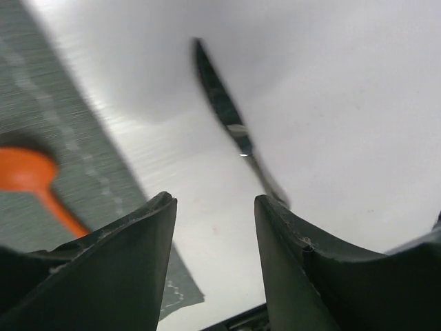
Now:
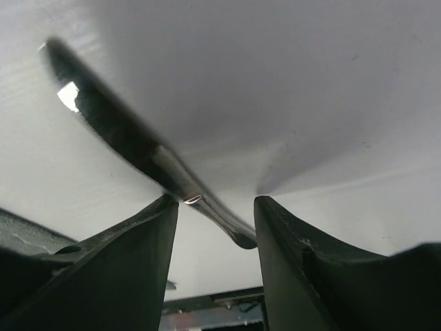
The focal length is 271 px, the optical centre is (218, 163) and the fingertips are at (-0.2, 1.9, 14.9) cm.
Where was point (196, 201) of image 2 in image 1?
[247, 155]
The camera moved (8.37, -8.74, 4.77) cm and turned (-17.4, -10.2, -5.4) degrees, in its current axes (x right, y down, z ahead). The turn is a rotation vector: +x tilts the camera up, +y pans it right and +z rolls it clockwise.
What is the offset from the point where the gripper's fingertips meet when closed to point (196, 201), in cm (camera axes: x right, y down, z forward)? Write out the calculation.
Same point in image 1: (247, 155)
Lens distortion: small
Corrected for the turn = (247, 155) rotated by (17.4, 10.2, 5.4) degrees = (306, 73)
Disparity in y = 73 − 201 = -128 px
Pixels from centre = 73 − 163 = -90 px
Depth = (focal length × move down − pixels from centre × move ahead) ÷ disparity = (271 × (-8.74) − (-90) × 4.77) ÷ (-128) = (-2368.54 − (-429.3)) ÷ (-128) = -1939.24 ÷ (-128) = 15.2 cm
Right of the camera = (x − centre x) × depth ÷ focal length = (196 − 218) × 15.2 ÷ 271 = -1.2 cm
Down from the camera = (y − centre y) × depth ÷ focal length = (201 − 163) × 15.2 ÷ 271 = 2.1 cm
From the fingertips = (right, down, depth) − fingertips = (-1.2, 2.1, 15.2) − (-0.2, 1.9, 14.9) = (-1.0, 0.2, 0.3) cm
Is that point where the fingertips would close? yes
